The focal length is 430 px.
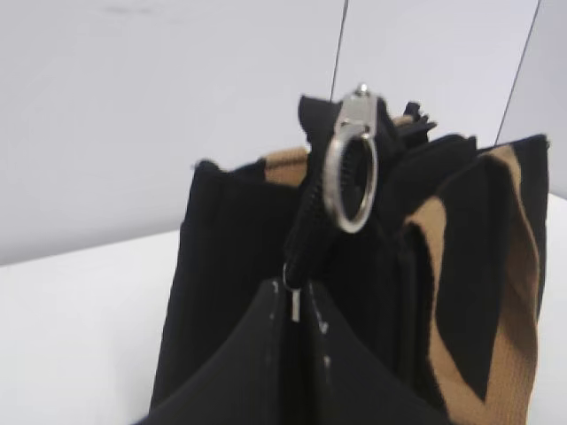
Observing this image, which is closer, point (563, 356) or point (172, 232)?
point (563, 356)

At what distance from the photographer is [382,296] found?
148 millimetres

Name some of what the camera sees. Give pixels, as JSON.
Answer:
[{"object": "zipper", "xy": [310, 218]}]

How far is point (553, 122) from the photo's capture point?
70.9cm

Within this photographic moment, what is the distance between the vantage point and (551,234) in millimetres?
563

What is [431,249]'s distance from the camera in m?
0.165

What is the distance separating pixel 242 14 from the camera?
1.450ft

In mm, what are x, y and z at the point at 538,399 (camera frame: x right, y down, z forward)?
(182, 145, 314)

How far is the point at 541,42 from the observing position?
2.304 feet

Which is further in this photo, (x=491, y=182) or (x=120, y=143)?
(x=120, y=143)

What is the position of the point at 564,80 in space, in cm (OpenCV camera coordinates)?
(43.7, -18.3, 68.3)

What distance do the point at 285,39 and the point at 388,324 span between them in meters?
0.397

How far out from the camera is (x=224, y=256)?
17.2cm

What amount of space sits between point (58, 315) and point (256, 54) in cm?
31.3

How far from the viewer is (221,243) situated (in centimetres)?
17.1

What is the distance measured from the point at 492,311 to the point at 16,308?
352mm

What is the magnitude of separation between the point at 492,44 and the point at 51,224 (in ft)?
2.153

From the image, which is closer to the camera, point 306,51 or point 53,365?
point 53,365
